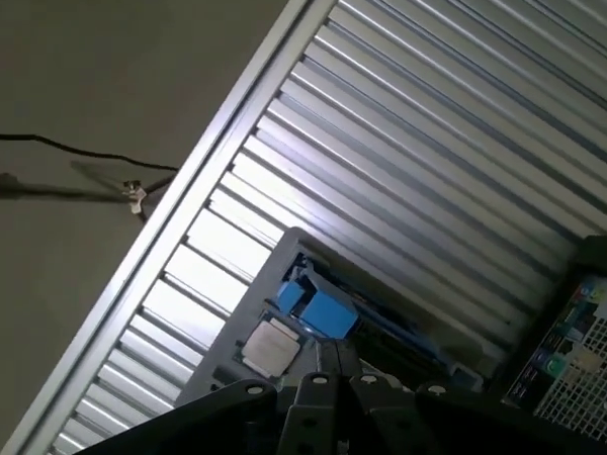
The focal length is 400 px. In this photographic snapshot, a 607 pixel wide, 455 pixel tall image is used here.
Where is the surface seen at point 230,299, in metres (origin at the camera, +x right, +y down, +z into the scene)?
(-0.068, 0.067, 0.372)

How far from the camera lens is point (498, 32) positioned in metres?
0.37

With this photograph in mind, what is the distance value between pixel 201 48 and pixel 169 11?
0.15 m

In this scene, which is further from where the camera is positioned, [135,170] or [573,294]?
[135,170]

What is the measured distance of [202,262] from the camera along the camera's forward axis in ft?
1.22

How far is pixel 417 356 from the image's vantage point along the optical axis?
221mm

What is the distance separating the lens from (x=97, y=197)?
118.3cm

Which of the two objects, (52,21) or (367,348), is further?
(52,21)

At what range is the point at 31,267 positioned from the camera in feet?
3.92

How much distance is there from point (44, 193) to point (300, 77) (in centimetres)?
112.3

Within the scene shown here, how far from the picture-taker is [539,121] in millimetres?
369

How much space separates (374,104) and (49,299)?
3.989ft

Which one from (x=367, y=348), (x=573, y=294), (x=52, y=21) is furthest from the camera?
(x=52, y=21)

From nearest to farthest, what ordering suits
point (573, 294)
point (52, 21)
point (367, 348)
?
point (367, 348) < point (573, 294) < point (52, 21)

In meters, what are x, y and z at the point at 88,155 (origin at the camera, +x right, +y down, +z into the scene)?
(-0.636, -0.214, 1.184)

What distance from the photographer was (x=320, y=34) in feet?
1.21

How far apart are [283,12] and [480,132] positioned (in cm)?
21.2

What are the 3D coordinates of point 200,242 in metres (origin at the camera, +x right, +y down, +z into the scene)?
(-0.095, 0.014, 0.371)

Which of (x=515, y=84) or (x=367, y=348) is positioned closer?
(x=367, y=348)

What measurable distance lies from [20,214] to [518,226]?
133.1cm

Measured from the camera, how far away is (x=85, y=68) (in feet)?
3.87

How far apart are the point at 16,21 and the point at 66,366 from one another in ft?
4.08

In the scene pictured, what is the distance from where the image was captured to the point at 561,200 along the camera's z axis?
369 mm
